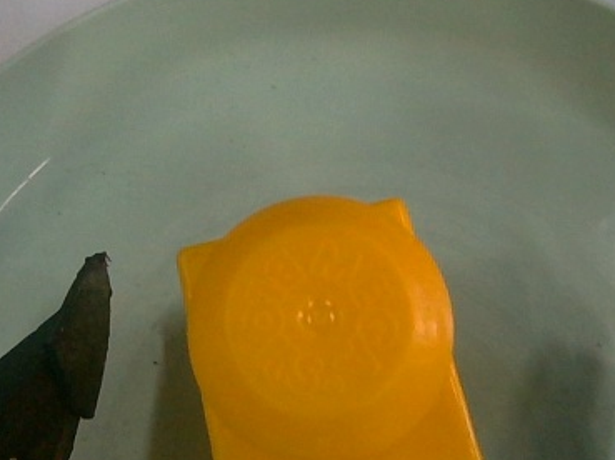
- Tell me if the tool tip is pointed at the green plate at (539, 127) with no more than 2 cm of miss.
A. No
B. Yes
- A. No
